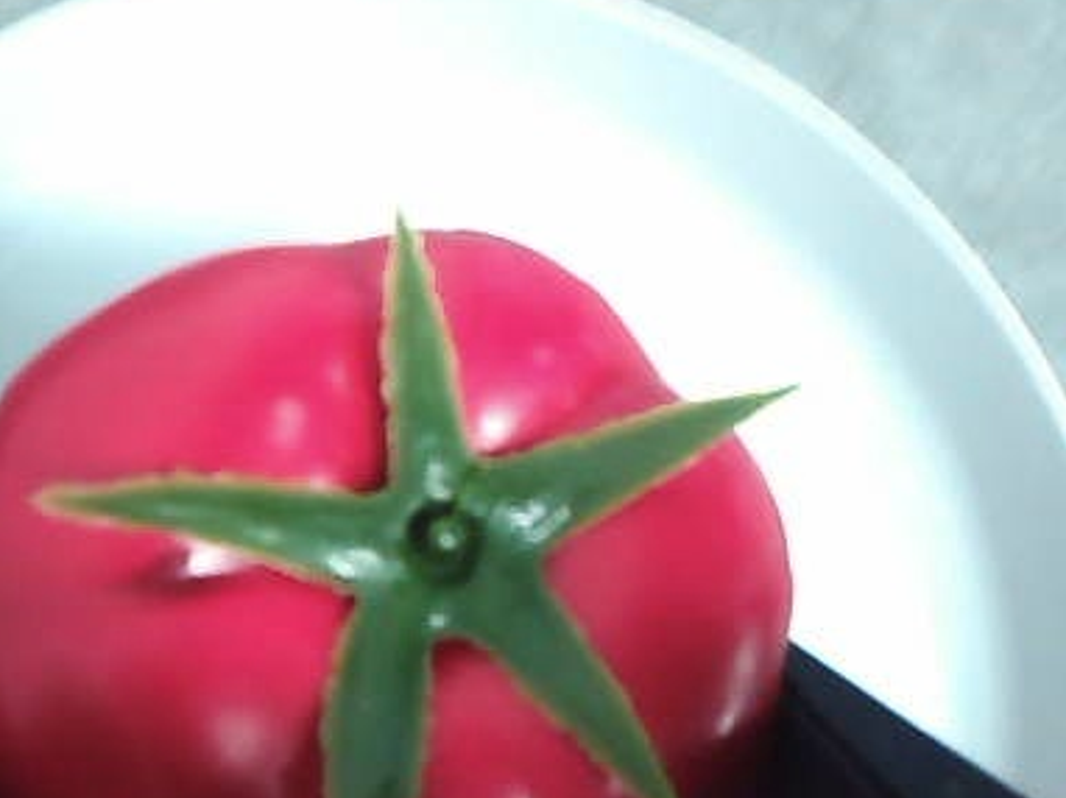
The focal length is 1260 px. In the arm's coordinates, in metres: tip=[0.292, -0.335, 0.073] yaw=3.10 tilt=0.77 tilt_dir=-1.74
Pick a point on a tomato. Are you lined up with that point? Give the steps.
Tomato: at (355, 640)
Where the gripper would land, going straight down: (385, 665)
Offset right in the picture ≈ -0.005 m
Offset up in the picture ≈ -0.001 m
Picture right, in the arm's axes = (cos(yaw), sin(yaw)) = (cos(3.10), sin(3.10)) = (-0.999, 0.042)
Picture up, in the arm's axes = (-sin(yaw), cos(yaw)) = (-0.042, -0.999)
Move = offset right * picture right + offset up * picture up = -0.005 * (-0.999, 0.042) + (-0.001) * (-0.042, -0.999) = (0.005, 0.001) m
Goal = tip + move = (0.292, -0.335) + (0.005, 0.001) = (0.297, -0.334) m
Distance to move = sqrt(0.005^2 + 0.001^2) = 0.005 m
Lined up (within 0.02 m)? 0.005 < 0.02, so yes
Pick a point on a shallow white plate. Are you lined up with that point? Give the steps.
Shallow white plate: at (299, 110)
Where the gripper would land, going straight down: (385, 665)
Offset right in the picture ≈ -0.009 m
Offset up in the picture ≈ 0.087 m
Picture right, in the arm's axes = (cos(yaw), sin(yaw)) = (cos(3.10), sin(3.10)) = (-0.999, 0.042)
Picture up, in the arm's axes = (-sin(yaw), cos(yaw)) = (-0.042, -0.999)
Move = offset right * picture right + offset up * picture up = -0.009 * (-0.999, 0.042) + 0.087 * (-0.042, -0.999) = (0.005, -0.087) m
Goal = tip + move = (0.292, -0.335) + (0.005, -0.087) = (0.297, -0.422) m
Distance to move = sqrt(0.005^2 + (-0.087)^2) = 0.087 m
Lined up (within 0.02 m)? 0.087 >= 0.02, so no
